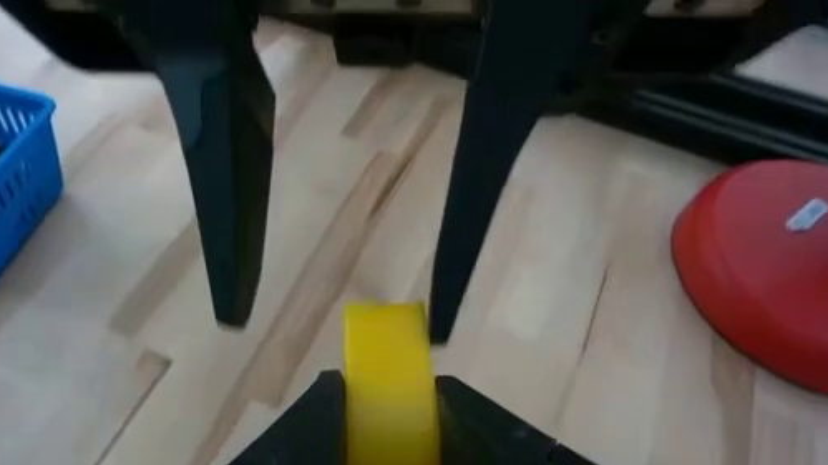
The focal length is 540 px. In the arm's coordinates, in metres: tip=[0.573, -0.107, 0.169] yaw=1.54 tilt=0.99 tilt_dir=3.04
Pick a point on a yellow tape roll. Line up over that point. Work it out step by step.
Yellow tape roll: pixel (390, 396)
Going straight down, the gripper lands at: (391, 397)
Offset right in the picture ≈ -0.001 m
Offset up in the picture ≈ -0.004 m
Picture right, in the arm's axes = (cos(yaw), sin(yaw)) = (cos(1.54), sin(1.54)) = (0.031, 1.000)
Picture up, in the arm's axes = (-sin(yaw), cos(yaw)) = (-1.000, 0.031)
Move = offset right * picture right + offset up * picture up = -0.001 * (0.031, 1.000) + (-0.004) * (-1.000, 0.031) = (0.004, -0.001) m
New position = tip + move = (0.573, -0.107) + (0.004, -0.001) = (0.577, -0.108) m
Length of the move = sqrt(0.004^2 + (-0.001)^2) = 0.004 m
Lined up already (within 0.02 m)? 0.004 < 0.02, so yes
